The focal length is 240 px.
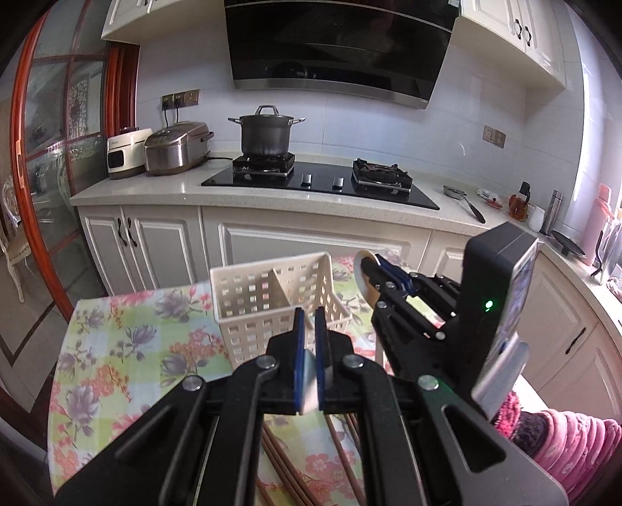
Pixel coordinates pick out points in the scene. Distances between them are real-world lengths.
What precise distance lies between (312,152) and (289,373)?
118.7 centimetres

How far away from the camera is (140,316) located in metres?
0.351

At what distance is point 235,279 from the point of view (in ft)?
0.895

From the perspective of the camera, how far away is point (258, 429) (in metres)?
0.050

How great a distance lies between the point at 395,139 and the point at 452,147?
33.4cm

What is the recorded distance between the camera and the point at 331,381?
0.073 meters

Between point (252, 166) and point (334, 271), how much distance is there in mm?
540

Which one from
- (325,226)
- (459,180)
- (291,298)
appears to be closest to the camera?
(291,298)

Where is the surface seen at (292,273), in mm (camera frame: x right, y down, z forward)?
(-22, 21, 303)

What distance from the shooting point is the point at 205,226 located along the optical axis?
73.3cm

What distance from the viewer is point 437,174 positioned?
1.124 meters

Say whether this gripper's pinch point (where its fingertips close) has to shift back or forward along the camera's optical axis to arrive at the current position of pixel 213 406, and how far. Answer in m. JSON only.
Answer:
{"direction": "back", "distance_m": 0.072}

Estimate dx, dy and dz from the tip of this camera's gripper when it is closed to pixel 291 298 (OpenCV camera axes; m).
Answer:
(-0.025, 0.023, 0.192)

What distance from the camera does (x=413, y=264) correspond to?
0.760 m

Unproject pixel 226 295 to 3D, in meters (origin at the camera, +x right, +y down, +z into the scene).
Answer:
(-0.101, 0.047, 0.277)

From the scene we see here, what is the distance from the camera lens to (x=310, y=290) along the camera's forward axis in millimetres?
329

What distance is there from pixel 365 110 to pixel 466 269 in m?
1.156

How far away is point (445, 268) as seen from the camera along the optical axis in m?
0.761

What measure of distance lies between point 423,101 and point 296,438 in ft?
4.055

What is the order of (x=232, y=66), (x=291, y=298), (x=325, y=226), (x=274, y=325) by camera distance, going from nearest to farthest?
(x=274, y=325) → (x=291, y=298) → (x=325, y=226) → (x=232, y=66)

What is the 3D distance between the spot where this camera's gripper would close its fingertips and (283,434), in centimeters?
20.8

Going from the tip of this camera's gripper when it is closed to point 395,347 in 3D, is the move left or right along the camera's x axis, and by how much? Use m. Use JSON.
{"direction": "right", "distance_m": 0.055}

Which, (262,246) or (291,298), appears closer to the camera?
(291,298)

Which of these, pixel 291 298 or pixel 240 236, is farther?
pixel 240 236

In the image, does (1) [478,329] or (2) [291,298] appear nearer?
(1) [478,329]

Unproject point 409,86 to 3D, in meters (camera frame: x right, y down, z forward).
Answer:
(0.437, -0.746, 0.794)

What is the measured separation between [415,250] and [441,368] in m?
0.674
